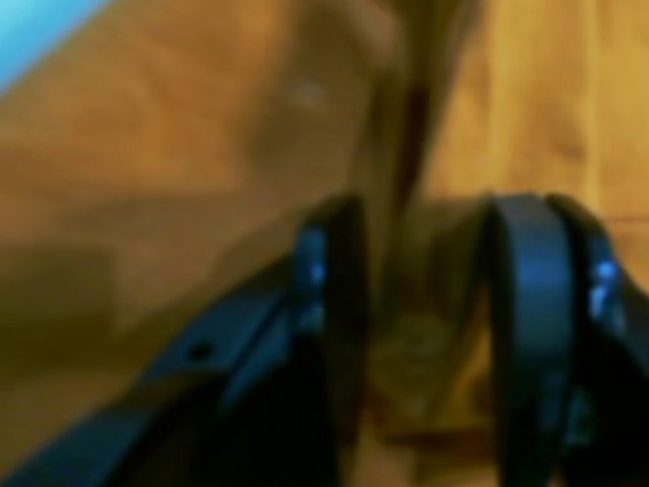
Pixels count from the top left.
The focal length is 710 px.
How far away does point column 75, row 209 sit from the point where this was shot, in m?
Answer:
about 0.121 m
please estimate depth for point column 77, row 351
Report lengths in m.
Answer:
about 0.119 m
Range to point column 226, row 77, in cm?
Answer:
about 12.0 cm
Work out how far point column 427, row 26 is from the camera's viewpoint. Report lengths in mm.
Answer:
about 118 mm
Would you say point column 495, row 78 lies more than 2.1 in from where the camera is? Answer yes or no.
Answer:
yes
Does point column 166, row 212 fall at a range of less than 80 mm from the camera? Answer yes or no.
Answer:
no
